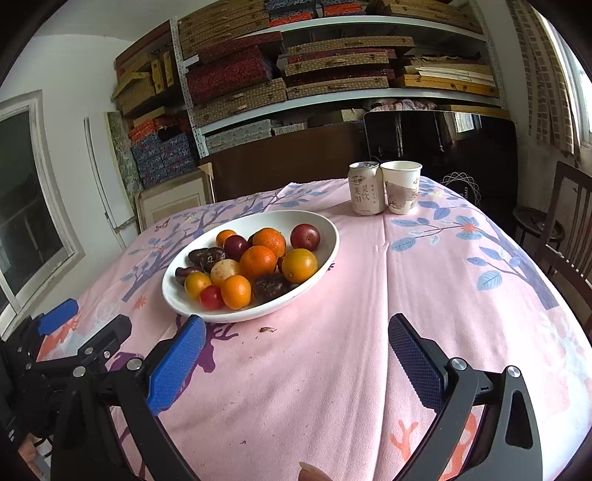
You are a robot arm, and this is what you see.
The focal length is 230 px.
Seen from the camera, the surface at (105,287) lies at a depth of 365 mm.
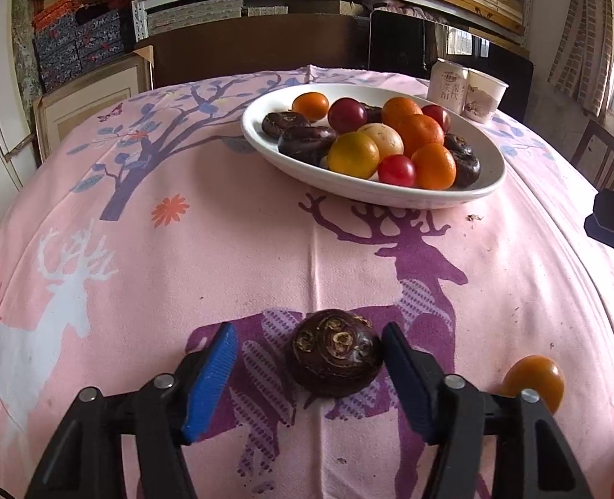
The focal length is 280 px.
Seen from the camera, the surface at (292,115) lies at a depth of 240 mm.
